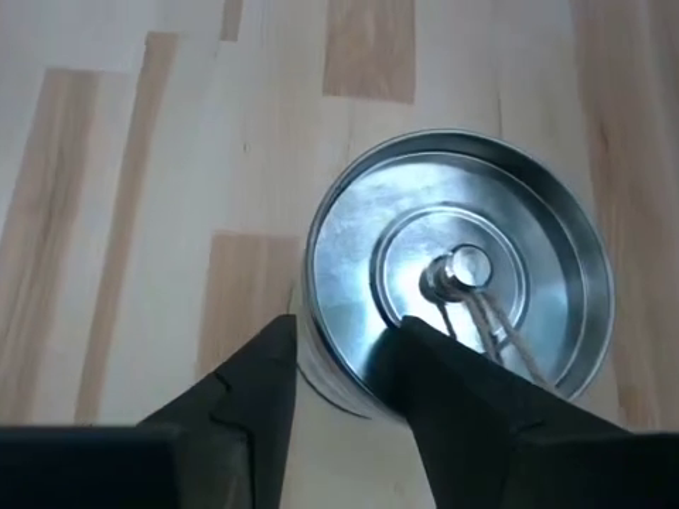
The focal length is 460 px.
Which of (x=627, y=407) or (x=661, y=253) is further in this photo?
(x=661, y=253)

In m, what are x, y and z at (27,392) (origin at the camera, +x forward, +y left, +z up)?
(0.150, 0.107, -0.047)

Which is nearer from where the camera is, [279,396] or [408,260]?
[279,396]

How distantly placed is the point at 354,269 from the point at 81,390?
0.114m

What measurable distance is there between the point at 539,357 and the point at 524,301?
0.013 metres

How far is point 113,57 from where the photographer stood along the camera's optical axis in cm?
19.7

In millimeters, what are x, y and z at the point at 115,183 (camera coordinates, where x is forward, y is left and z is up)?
(178, 90, 29)

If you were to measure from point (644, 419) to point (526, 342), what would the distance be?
0.414 feet

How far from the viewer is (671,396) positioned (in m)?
0.198

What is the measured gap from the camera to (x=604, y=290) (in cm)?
11.3

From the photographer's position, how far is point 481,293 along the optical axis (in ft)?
0.336

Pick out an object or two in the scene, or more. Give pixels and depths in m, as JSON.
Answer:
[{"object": "cup", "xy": [461, 270], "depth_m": 0.097}]

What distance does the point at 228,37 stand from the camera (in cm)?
21.0

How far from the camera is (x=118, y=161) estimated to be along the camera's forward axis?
0.181 meters

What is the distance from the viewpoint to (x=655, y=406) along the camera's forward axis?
195 mm

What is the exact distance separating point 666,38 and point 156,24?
258 mm

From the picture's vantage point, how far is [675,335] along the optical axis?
0.206 meters

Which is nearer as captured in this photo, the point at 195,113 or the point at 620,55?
the point at 195,113
